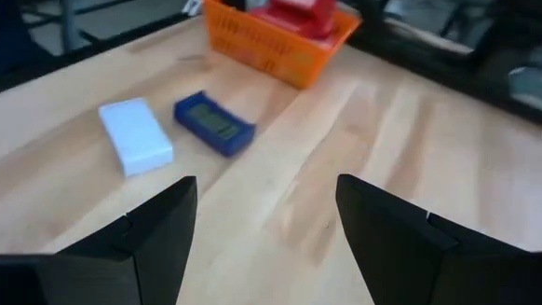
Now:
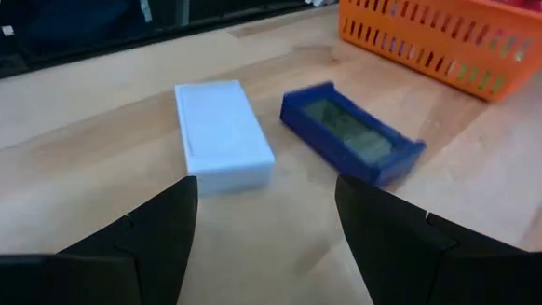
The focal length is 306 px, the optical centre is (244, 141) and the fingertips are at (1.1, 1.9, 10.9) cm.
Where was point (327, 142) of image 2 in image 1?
[203, 130]
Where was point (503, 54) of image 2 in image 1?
[301, 63]
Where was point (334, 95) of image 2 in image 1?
[205, 101]
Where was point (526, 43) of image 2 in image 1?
[310, 57]
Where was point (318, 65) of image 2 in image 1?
[195, 73]
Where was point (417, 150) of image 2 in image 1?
[252, 128]
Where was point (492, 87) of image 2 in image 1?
[300, 81]
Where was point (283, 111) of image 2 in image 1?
[175, 114]
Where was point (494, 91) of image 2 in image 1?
[301, 84]
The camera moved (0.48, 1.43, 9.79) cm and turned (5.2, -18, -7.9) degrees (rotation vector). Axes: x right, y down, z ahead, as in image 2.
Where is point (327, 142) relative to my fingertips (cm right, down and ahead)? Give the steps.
Match in image 1: (203, 130)
Lens distortion: small
Without the rotation = (203, 130) rotated by (-5.2, 18, 7.9) degrees = (300, 159)
Parallax in x = 300 - 327 = -27 px
Pixels from centre = 300 - 244 = 56 px
Depth = (focal length * move right - pixels from centre * move ahead) / parallax = (306 * 0.48 - 56 * 9.79) / (-27) = (146.88 - 548.24) / (-27) = -401.36 / (-27) = 14.9 cm
Right of the camera = (x - centre x) * depth / focal length = (327 - 244) * 14.9 / 306 = 4.0 cm
Down from the camera = (y - centre y) * depth / focal length = (142 - 141) * 14.9 / 306 = 0.0 cm
From the fingertips = (right, down, depth) - fingertips = (4.0, 0.0, 14.9) - (1.1, 1.9, 10.9) = (2.9, -1.9, 4.0) cm
Would closing now pinch that exact spot? no
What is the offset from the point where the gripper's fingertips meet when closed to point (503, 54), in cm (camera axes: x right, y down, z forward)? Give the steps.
Match in image 1: (301, 63)
Lens distortion: small
Without the rotation = (301, 63) rotated by (-5.2, 18, 7.9) degrees = (418, 101)
Parallax in x = 418 - 503 = -85 px
Pixels from centre = 418 - 244 = 174 px
Depth = (focal length * move right - pixels from centre * move ahead) / parallax = (306 * 0.48 - 174 * 9.79) / (-85) = (146.88 - 1703.46) / (-85) = -1556.58 / (-85) = 18.3 cm
Right of the camera ≈ 15.7 cm
Down from the camera ≈ -5.2 cm
From the fingertips = (right, down, depth) - fingertips = (15.7, -5.2, 18.3) - (1.1, 1.9, 10.9) = (14.6, -7.1, 7.4) cm
Would closing now pinch that exact spot? no
